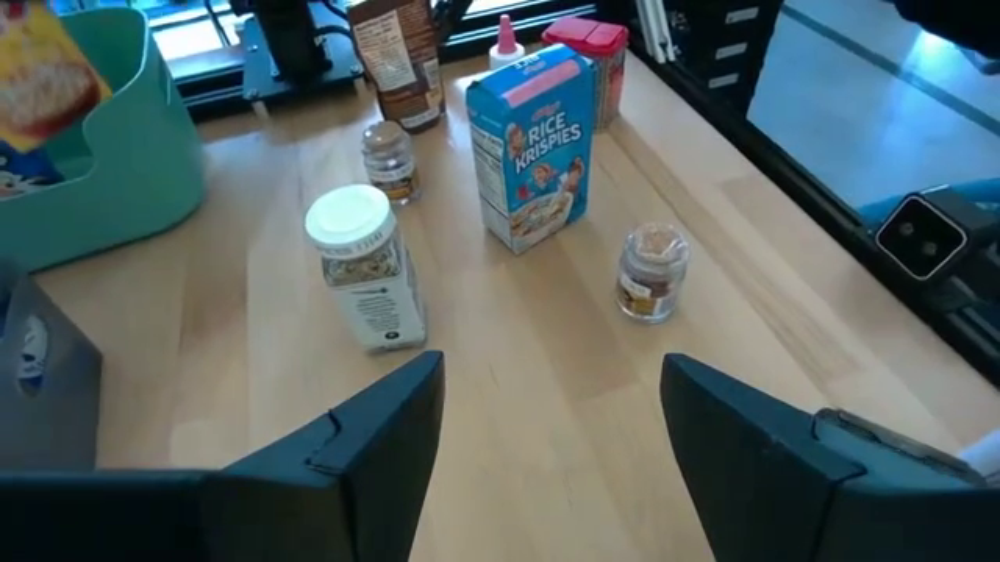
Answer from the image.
In this photo, which way should my eyes move to go from the small spice jar near x=658, y=252 to the white-capped jar near x=352, y=228, right or left? left
Suppose the white-capped jar near x=352, y=228 gets carried past the small spice jar near x=658, y=252 to its far side. Would it go left or right across the image? right
